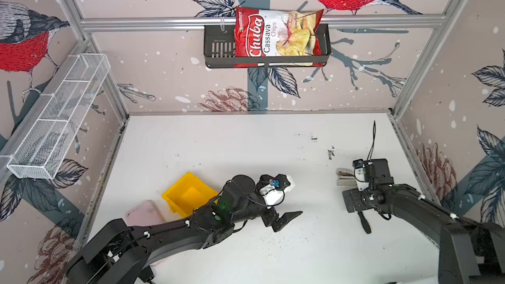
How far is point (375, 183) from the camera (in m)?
0.730
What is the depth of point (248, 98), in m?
1.232
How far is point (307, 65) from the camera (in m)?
0.919
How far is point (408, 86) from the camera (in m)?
1.145
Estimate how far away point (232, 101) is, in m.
1.237
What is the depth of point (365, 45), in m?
1.044
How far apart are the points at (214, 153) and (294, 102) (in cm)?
41.8
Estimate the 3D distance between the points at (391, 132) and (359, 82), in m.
0.246
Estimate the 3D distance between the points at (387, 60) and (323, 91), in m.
0.259
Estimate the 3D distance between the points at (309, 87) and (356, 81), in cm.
18.7
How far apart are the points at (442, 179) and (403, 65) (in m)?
0.440
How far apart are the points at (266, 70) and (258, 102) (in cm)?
16.1
